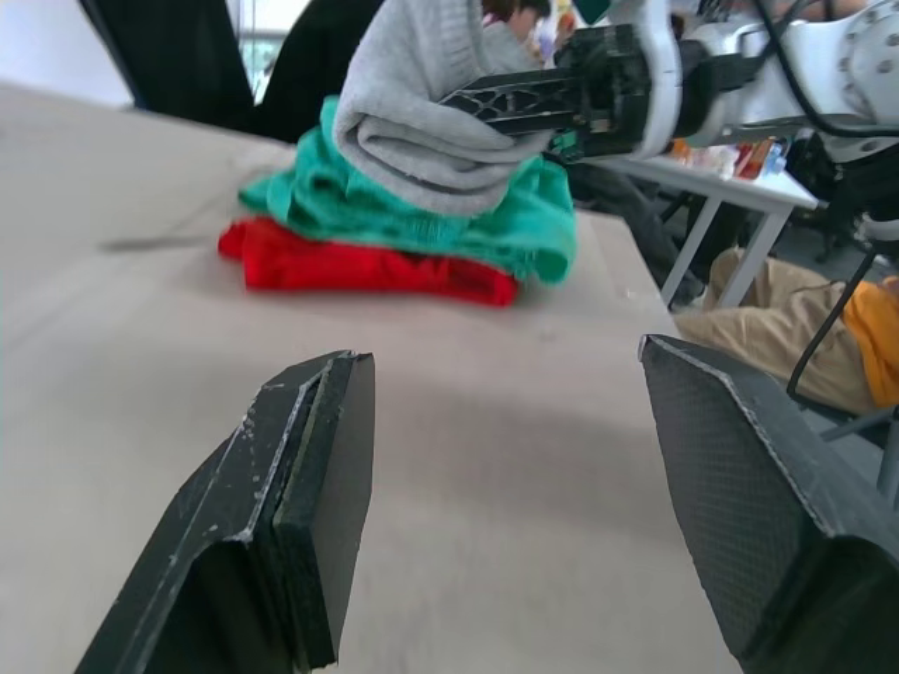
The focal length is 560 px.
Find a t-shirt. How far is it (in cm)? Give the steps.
Position in the image: (364, 266)
Endpoints: (217, 250), (496, 269)
Span in the image = √((496 − 217)² + (269 − 250)²) = 280 px
Physical span ≈ 17.8 cm
Depth = focal length × physical span / span in the image = 560 × 17.8 / 280 = 35.6 cm
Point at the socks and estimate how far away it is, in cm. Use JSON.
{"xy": [436, 114], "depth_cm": 22.6}
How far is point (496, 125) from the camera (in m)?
0.239
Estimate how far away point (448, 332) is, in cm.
33.9
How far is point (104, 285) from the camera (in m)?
0.303
